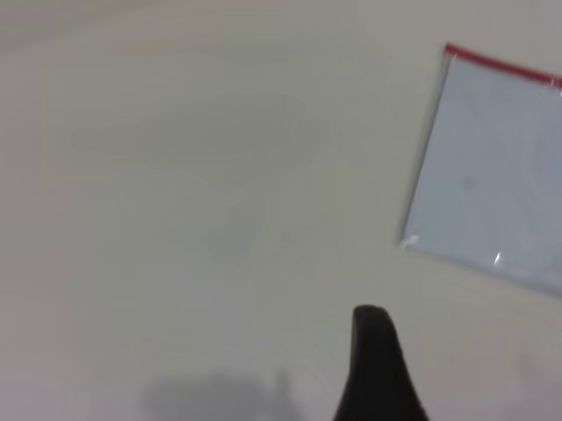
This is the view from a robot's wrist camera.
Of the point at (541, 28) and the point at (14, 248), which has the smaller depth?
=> The point at (14, 248)
